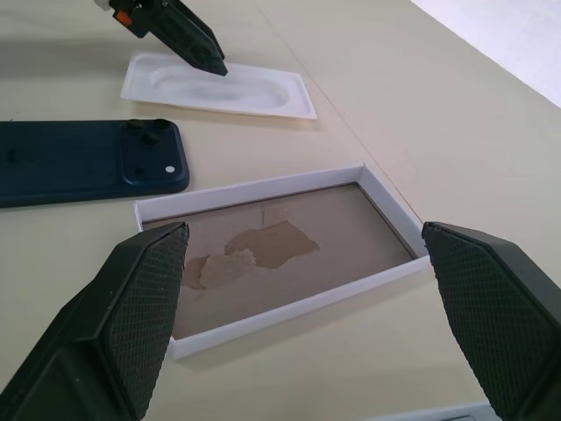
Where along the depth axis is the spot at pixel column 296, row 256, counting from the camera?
0.216 metres

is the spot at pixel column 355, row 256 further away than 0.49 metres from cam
No

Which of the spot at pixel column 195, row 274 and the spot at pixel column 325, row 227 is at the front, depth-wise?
The spot at pixel column 195, row 274

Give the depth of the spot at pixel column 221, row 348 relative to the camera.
0.169 metres

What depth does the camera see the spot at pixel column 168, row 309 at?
0.083 metres

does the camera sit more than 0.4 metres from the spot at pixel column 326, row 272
No

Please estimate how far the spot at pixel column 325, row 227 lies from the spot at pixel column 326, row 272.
0.036 metres

